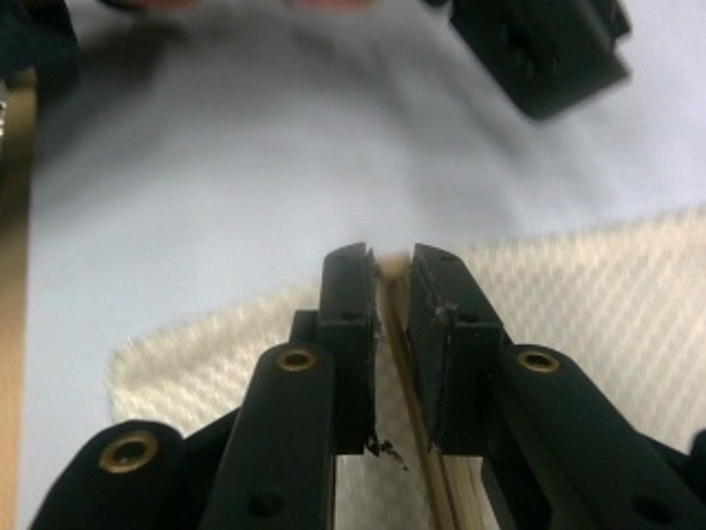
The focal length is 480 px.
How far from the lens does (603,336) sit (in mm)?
123

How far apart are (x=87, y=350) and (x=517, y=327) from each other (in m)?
0.12

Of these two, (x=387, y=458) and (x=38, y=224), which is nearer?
(x=387, y=458)

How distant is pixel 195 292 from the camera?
136 mm

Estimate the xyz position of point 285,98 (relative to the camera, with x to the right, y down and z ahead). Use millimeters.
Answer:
(-24, -59, 169)

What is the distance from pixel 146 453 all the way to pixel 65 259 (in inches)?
4.35

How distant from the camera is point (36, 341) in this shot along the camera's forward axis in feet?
0.43

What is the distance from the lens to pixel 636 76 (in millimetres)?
170

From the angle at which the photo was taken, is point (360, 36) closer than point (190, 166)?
No

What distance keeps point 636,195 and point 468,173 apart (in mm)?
51

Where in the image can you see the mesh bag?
(645,332)

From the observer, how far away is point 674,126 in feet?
0.52

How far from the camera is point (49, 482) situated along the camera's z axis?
0.375 ft

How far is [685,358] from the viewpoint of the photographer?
12.0 centimetres

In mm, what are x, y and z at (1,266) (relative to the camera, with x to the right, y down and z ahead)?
(-116, 0, 154)

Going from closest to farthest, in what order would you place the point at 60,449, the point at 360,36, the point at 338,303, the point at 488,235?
the point at 338,303, the point at 60,449, the point at 488,235, the point at 360,36

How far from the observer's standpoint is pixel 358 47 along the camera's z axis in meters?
0.18

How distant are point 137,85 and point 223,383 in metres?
0.12
